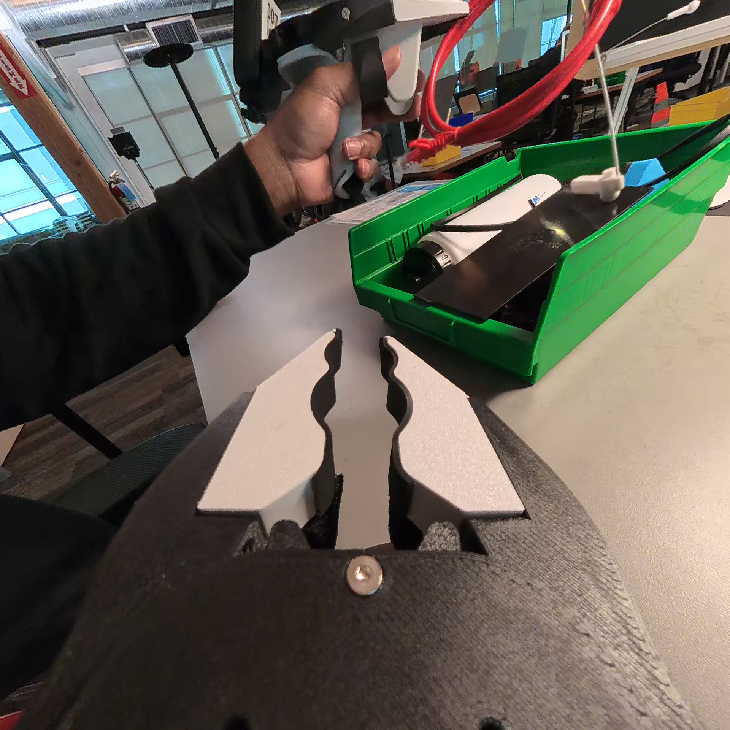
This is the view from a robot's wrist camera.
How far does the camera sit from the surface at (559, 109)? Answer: 3.086 metres
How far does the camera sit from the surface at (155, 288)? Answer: 0.290 metres
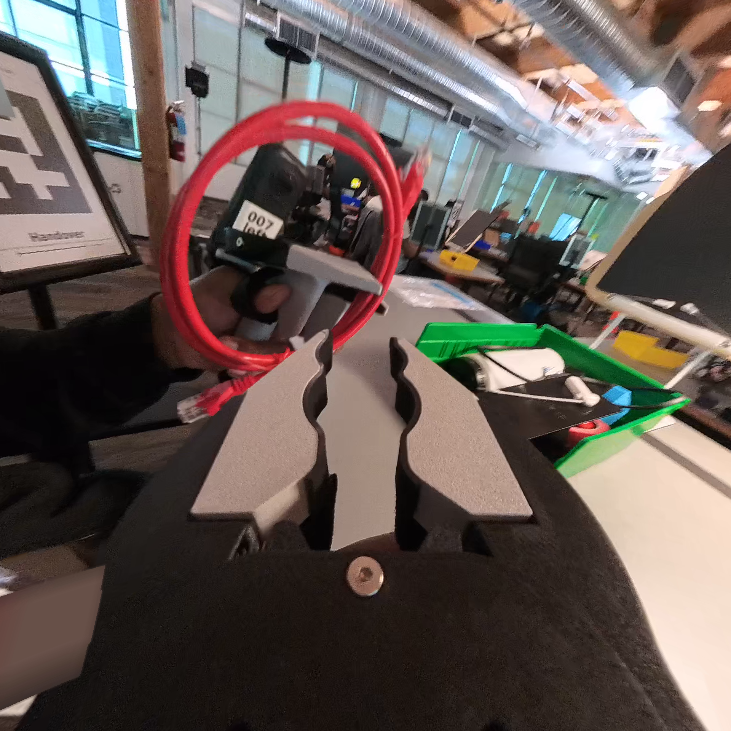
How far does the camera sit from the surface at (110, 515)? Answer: 0.304 metres
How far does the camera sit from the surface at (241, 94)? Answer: 4.985 metres
